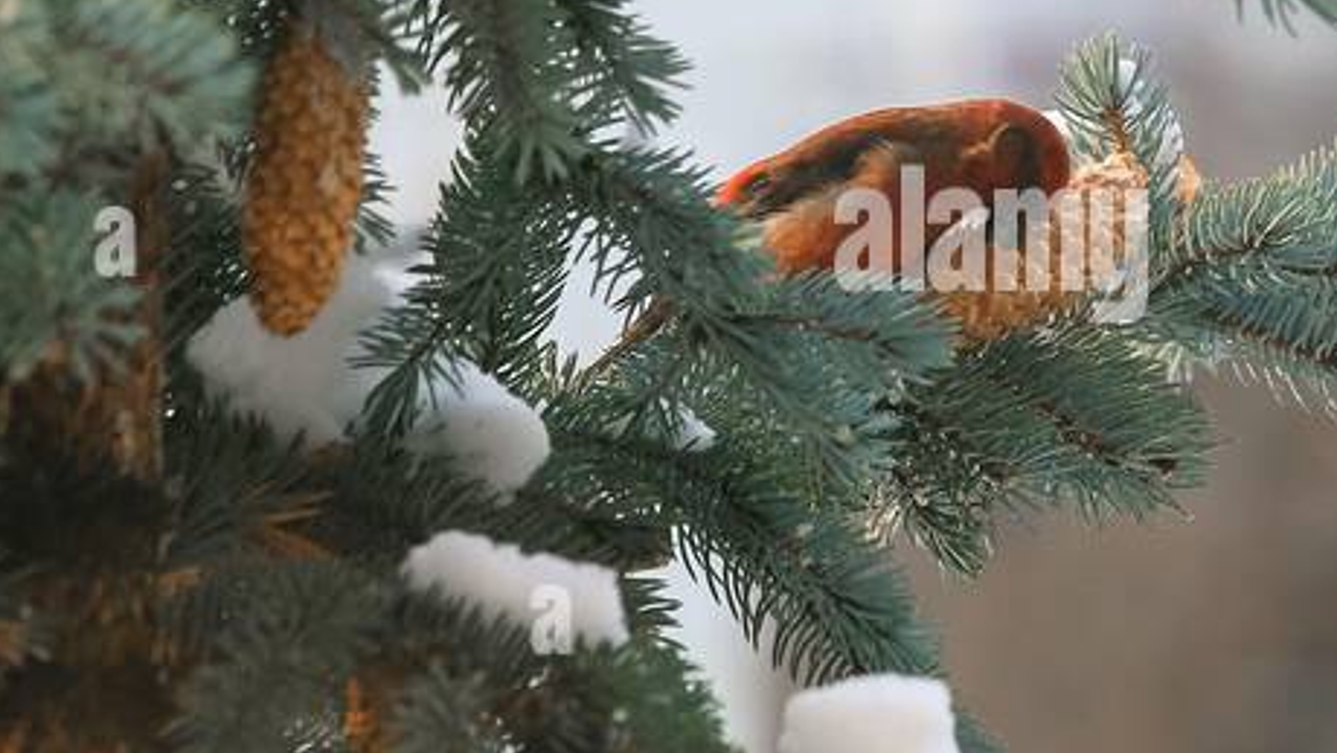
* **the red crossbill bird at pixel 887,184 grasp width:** 0.05 m
